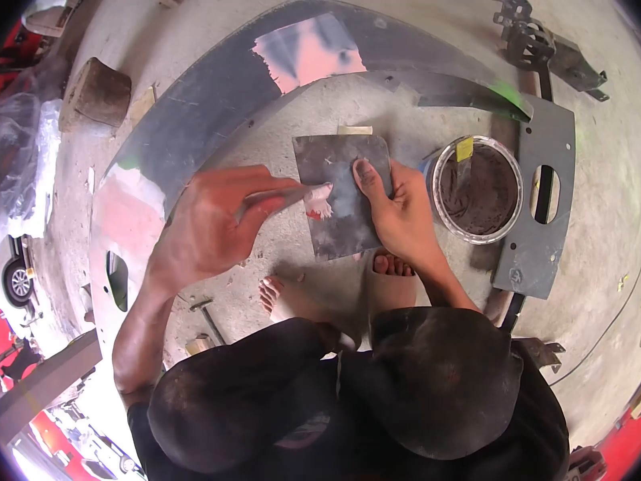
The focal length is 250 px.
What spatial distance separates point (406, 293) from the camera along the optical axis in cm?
50.1

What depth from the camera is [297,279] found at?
60.2 centimetres

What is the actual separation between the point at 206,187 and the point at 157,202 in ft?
0.75

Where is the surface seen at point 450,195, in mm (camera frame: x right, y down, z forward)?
(291, -101, 493)

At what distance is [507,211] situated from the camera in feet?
1.10

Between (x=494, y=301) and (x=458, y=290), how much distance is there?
42.2 cm

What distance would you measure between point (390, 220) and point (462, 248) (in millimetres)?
413

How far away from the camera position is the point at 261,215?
0.699 ft

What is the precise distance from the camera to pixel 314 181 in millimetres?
261

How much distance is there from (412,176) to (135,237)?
0.44m

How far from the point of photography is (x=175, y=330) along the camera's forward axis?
78.2cm

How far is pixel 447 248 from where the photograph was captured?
52.4 cm

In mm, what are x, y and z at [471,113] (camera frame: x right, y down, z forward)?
(353, -300, 445)

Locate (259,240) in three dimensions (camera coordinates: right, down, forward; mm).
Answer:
(-152, 0, 611)

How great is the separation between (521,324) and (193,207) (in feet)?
2.70

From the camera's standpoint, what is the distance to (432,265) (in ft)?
0.76

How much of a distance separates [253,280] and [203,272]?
46.5 centimetres

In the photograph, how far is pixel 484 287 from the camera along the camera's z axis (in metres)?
0.52
